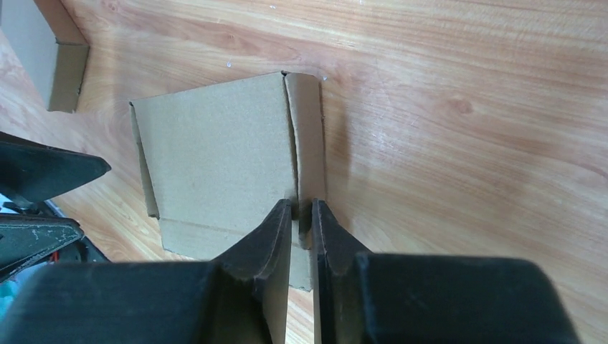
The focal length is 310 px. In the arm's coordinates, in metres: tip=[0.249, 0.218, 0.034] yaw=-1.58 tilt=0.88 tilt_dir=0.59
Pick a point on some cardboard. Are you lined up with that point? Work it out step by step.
Cardboard: pixel (229, 136)
Where the gripper would land if lowered straight down: (316, 195)
Gap right in the image ~ -0.034 m
Gap up in the image ~ 0.034 m
Image right, in the arm's axes = (cos(yaw), sin(yaw)) = (cos(-1.58), sin(-1.58)) = (-0.009, -1.000)
Image up, in the arm's axes = (-sin(yaw), cos(yaw)) = (1.000, -0.009)
Move = gap right * image right + gap up * image up = -0.034 * (-0.009, -1.000) + 0.034 * (1.000, -0.009) = (0.034, 0.034) m
Goal = tip + move = (0.249, 0.218) + (0.034, 0.034) = (0.283, 0.252) m
Length of the move = sqrt(0.034**2 + 0.034**2) = 0.048 m
Lined up (within 0.02 m)? 0.048 >= 0.02, so no
